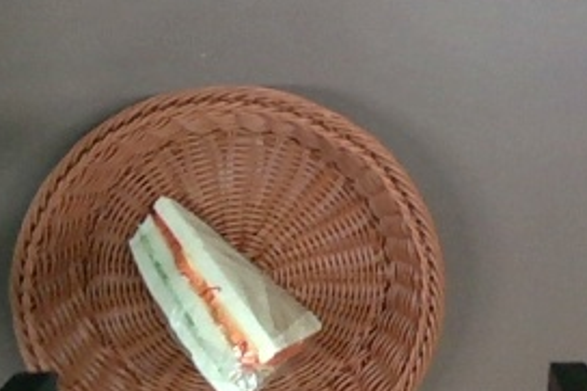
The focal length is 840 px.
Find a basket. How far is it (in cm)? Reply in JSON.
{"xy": [367, 219], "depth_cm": 61.4}
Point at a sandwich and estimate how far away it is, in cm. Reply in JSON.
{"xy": [219, 303], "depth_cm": 52.9}
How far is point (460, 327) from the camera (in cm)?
65.2
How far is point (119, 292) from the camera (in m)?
0.607
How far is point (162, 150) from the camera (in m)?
0.591
